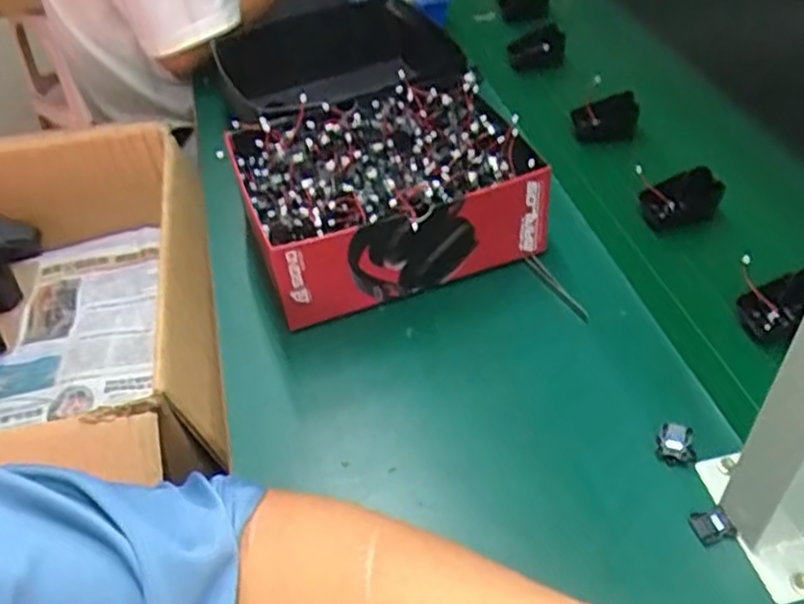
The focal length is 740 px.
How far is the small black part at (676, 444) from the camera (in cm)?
51.4
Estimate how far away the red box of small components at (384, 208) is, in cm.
67.8
